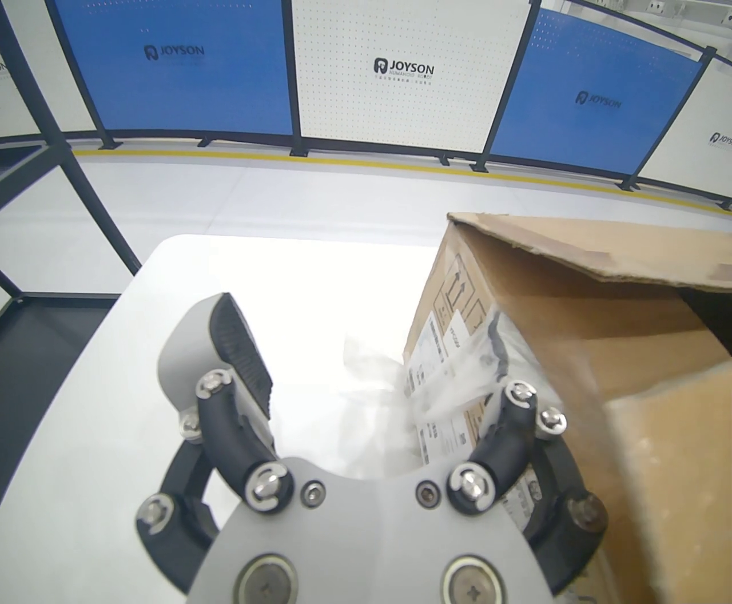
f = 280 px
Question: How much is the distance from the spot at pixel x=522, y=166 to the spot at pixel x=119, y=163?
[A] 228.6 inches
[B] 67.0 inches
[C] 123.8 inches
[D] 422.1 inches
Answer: [C] 123.8 inches

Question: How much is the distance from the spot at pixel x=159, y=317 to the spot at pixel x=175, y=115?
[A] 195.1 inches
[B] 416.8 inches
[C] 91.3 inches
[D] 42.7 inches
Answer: [C] 91.3 inches

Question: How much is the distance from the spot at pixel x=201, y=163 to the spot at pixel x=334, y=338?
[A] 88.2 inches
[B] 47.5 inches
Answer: [A] 88.2 inches

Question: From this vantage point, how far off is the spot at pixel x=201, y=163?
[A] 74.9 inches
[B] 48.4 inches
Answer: [A] 74.9 inches

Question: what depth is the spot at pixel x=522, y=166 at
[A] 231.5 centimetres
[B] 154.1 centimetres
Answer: [A] 231.5 centimetres

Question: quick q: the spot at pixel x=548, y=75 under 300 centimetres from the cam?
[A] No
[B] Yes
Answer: [B] Yes

